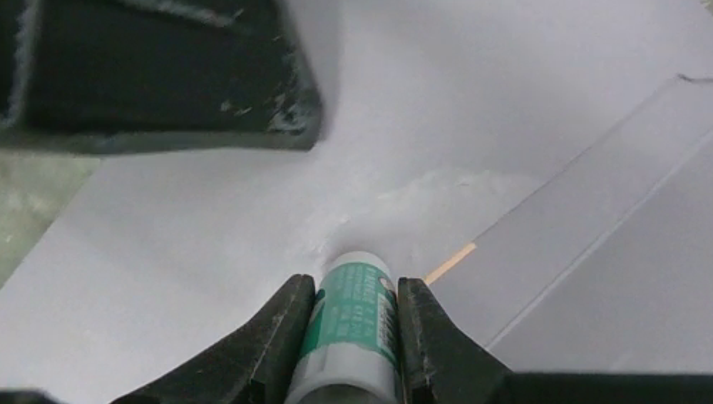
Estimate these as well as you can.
Okay, the green-and-white glue stick at pixel (x=350, y=346) versus the pale grey envelope at pixel (x=482, y=60): which one's closer to the camera? Tell me briefly.
The green-and-white glue stick, I think.
Give the depth of the letter at pixel (x=454, y=263) relative to the camera. Measure in inches. Answer in a sentence.
The depth is 6.5 in.
quick check: the surface at (x=505, y=23) or the surface at (x=87, y=263) closer to cam? Tell me briefly.
the surface at (x=505, y=23)
